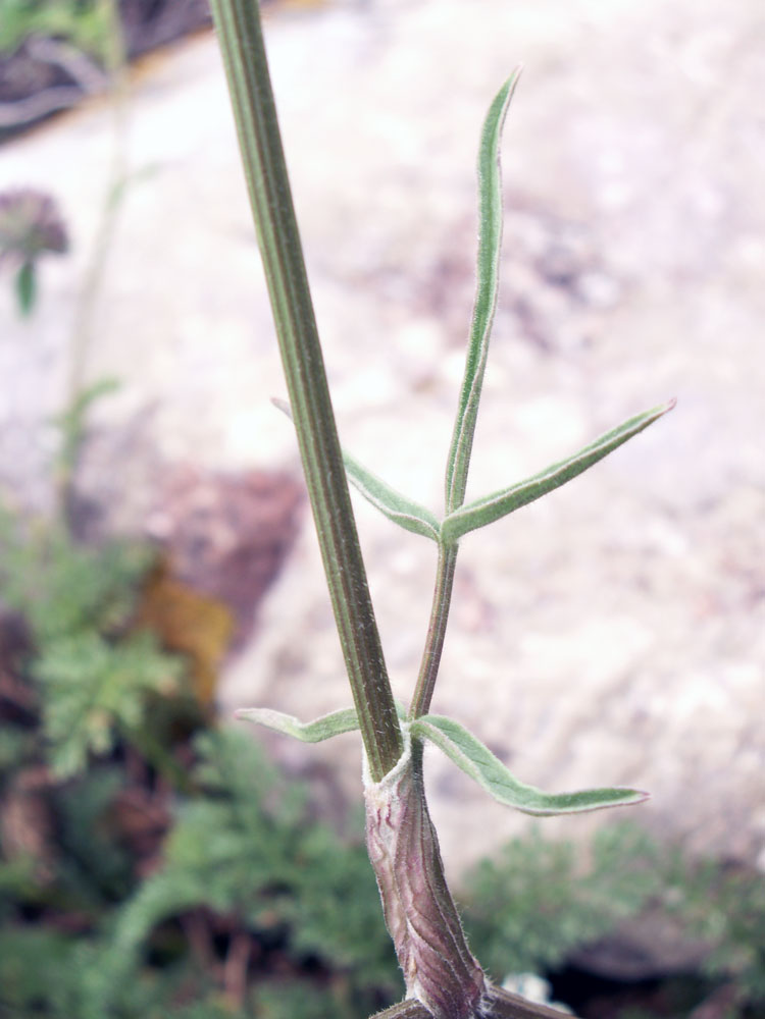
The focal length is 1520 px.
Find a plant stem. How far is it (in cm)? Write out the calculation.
Location: (436, 632)
Edge pixels: (417, 717), (450, 546)
Size in the image = √((450 − 417)² + (717 − 546)²) = 174 px
True size ≈ 1.6 cm
Depth = focal length × true size / size in the image = 1520 × 1.6 / 174 = 14.0 cm
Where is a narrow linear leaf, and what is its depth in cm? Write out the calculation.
Location: (482, 291)
Edge pixels: (455, 508), (513, 71)
Size in the image = √((513 − 455)² + (508 − 71)²) = 441 px
True size ≈ 4.0 cm
Depth = focal length × true size / size in the image = 1520 × 4.0 / 441 = 13.8 cm
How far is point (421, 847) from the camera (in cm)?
14.0
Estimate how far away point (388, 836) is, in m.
0.140
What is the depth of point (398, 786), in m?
0.138
